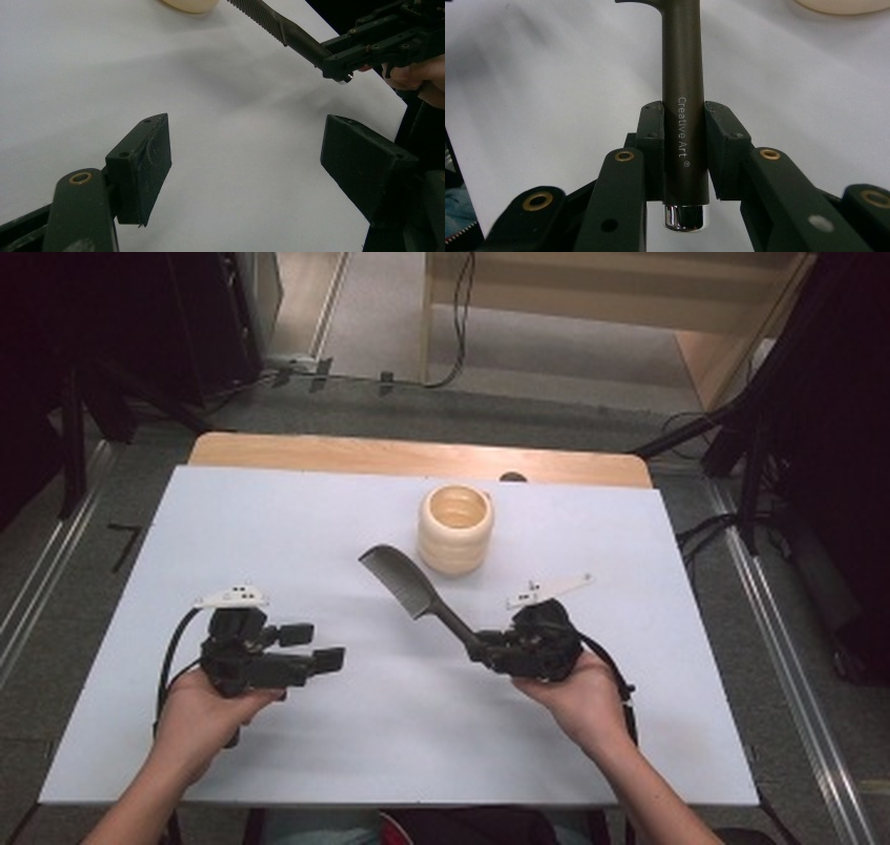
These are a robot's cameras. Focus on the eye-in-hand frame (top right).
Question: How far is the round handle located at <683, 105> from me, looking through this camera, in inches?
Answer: 3.3in

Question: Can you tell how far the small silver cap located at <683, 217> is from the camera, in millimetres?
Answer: 79mm

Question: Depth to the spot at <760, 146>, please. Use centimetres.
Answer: 15.0cm

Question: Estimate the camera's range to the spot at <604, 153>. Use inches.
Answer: 6.9in

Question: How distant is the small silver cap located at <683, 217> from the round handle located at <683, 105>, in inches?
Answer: 1.6in

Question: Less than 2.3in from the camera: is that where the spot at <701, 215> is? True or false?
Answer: False

